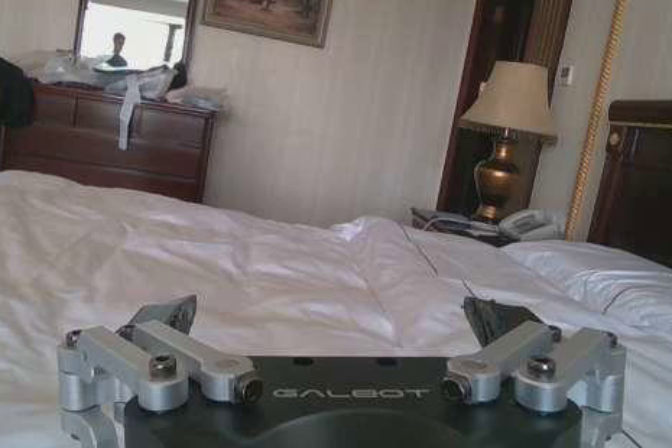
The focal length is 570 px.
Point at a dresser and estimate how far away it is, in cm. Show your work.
Position in the image: (71, 138)
Edges: (27, 127), (208, 157)
Span in pixels = √((208 − 27)² + (157 − 127)²) = 183 px
Actual span ≈ 102.0 cm
Distance = focal length × actual span ÷ span in pixels = 570 × 102.0 ÷ 183 = 317.7 cm
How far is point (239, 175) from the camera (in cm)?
380.5
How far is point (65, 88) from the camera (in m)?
3.143
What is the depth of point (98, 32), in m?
3.533
